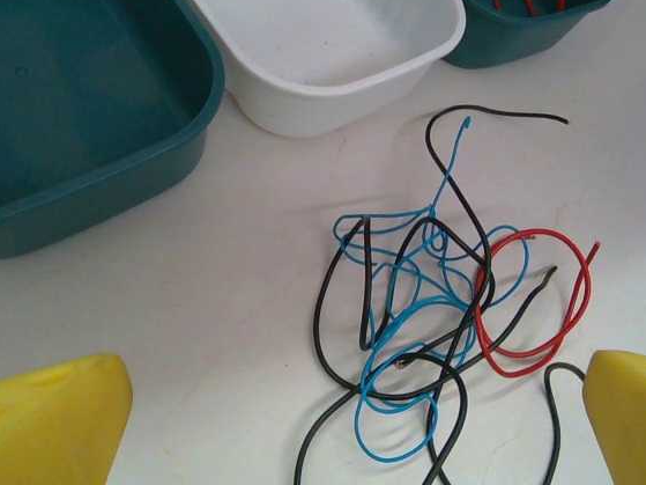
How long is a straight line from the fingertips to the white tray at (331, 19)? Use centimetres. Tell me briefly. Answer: Looks like 31.1 cm.
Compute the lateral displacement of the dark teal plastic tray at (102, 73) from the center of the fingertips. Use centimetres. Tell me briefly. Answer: 15.4 cm left, approximately.
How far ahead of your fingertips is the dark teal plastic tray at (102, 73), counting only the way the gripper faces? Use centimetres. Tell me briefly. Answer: Close to 21.3 cm.
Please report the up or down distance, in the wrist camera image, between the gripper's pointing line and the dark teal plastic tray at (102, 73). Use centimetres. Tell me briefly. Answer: Approximately 2.6 cm up.
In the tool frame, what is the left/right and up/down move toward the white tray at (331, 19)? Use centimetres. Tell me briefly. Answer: You'd move 1.7 cm left and 5.1 cm up.
